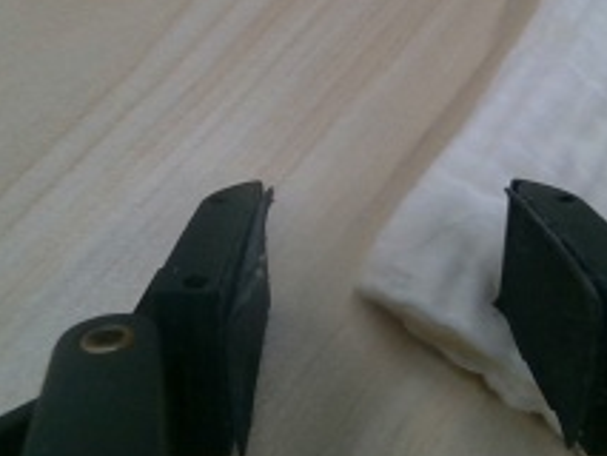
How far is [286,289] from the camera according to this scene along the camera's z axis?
4.48 inches

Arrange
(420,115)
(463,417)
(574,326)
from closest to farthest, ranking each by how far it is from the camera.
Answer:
(574,326), (463,417), (420,115)

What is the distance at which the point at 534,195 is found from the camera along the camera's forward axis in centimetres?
9.0

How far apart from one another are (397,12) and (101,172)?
0.08 meters

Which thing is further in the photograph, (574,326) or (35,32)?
(35,32)

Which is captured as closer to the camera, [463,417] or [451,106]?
[463,417]

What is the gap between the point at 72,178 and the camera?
0.372 ft

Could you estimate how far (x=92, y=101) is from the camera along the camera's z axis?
0.12 m

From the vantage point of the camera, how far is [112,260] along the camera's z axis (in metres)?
0.11

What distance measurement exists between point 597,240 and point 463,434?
49 mm

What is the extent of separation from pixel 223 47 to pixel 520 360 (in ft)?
0.29

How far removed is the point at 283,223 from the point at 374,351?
0.03 meters

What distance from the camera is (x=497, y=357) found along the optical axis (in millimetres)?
111

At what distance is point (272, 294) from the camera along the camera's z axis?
0.11 m

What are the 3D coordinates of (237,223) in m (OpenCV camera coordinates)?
(-0.009, -0.001, 0.086)

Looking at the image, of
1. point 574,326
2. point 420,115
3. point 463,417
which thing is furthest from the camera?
point 420,115

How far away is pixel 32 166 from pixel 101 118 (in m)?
0.02

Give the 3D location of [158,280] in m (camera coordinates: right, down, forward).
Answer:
(-0.017, 0.006, 0.075)

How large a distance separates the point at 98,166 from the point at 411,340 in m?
0.07

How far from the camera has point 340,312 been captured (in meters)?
0.11

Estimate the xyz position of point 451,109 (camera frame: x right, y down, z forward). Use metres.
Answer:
(0.034, -0.027, 0.139)

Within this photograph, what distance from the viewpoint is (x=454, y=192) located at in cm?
12.1

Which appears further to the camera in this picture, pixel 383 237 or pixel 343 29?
pixel 343 29
